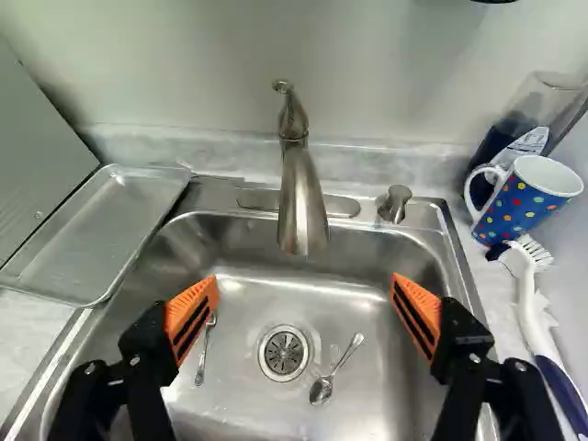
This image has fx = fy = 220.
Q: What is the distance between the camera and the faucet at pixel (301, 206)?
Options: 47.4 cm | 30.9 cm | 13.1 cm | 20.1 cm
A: 20.1 cm
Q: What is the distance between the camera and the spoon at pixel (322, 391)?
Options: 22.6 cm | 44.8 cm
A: 44.8 cm
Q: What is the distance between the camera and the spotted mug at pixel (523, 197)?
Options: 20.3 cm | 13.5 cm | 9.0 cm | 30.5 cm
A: 30.5 cm
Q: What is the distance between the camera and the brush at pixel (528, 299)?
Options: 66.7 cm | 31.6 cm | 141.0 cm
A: 31.6 cm
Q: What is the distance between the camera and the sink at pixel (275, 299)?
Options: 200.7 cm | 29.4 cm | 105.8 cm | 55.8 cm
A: 55.8 cm
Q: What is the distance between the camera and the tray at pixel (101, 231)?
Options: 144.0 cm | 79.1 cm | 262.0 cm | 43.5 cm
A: 43.5 cm
